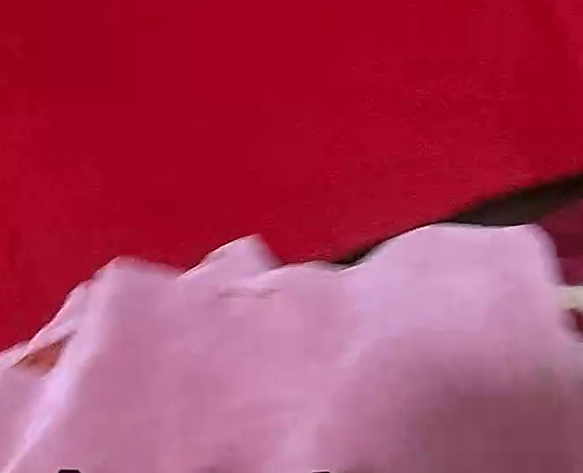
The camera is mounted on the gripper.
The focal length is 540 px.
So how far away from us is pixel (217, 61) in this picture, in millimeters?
About 349 mm
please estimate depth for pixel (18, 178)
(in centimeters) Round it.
About 41 cm
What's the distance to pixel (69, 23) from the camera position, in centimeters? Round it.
About 38 cm
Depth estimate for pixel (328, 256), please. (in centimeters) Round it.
About 34 cm
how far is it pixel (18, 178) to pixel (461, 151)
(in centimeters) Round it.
About 34 cm
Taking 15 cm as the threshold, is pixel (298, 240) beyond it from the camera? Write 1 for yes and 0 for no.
1
